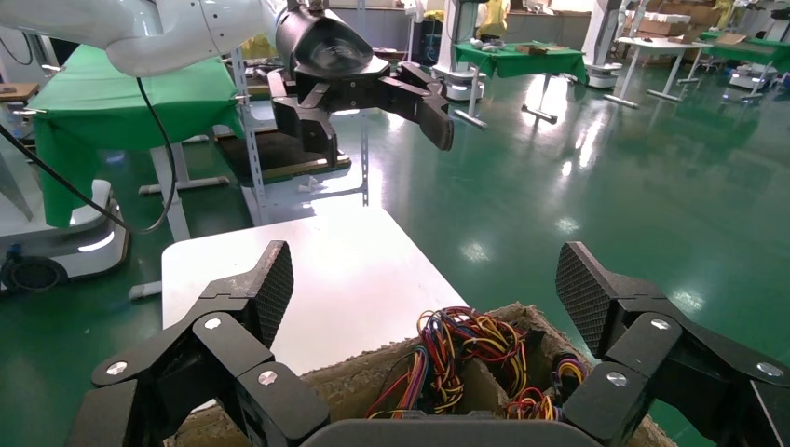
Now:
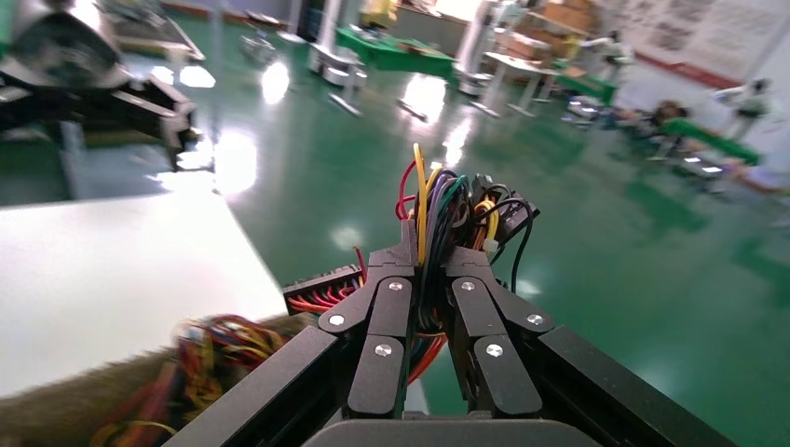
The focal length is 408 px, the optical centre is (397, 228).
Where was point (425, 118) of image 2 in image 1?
[553, 119]
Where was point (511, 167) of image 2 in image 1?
[658, 160]
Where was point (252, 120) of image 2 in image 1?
[385, 144]
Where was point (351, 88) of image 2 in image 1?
[473, 101]
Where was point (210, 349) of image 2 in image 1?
[449, 340]
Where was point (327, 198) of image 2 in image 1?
[464, 210]
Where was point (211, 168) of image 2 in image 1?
[365, 189]
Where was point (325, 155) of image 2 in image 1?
[456, 168]
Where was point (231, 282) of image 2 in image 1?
[411, 288]
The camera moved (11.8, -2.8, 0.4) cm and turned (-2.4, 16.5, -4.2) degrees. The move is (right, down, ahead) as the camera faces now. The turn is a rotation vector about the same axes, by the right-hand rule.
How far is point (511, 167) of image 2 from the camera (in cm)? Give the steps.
In image 1: (658, 160)
Lens distortion: small
Corrected for the turn = (658, 160) rotated by (2.4, -16.5, 4.2) degrees = (520, 165)
Disparity in x = 520 − 511 = 9 px, too small to triangulate
Estimated depth ≈ 345.3 cm
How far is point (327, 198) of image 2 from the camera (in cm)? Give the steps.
In image 1: (464, 210)
Lens distortion: small
Corrected for the turn = (464, 210) rotated by (2.4, -16.5, 4.2) degrees = (348, 194)
Disparity in x = 348 − 327 = 21 px
Pixels from centre = 348 − 397 = -49 px
Depth = (focal length × move right − pixels from centre × move ahead) ÷ disparity = (408 × 11.8 − (-49) × 0.4) ÷ 21 = (4814.4 − (-19.6)) ÷ 21 = 4834 ÷ 21 = 230.2 cm
